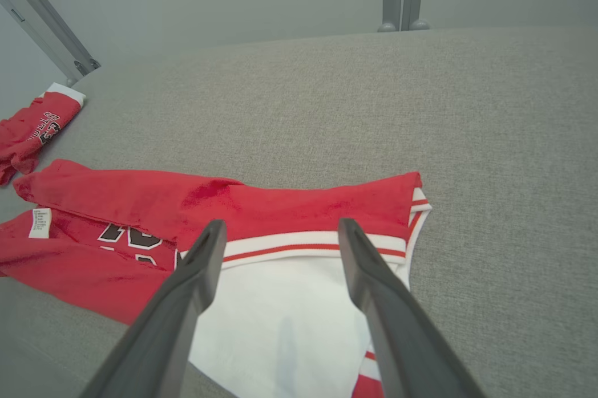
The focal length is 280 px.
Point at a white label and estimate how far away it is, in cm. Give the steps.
Location: (41, 212)
Edges: (38, 238), (42, 208)
Apparent span = sqrt((42 - 38)^2 + (238 - 208)^2) = 30 px
True span ≈ 3.1 cm
Depth = focal length * true span / apparent span = 280 * 3.1 / 30 = 28.9 cm
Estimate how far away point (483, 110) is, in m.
0.244
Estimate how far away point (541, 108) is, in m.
0.231
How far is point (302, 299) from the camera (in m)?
0.188
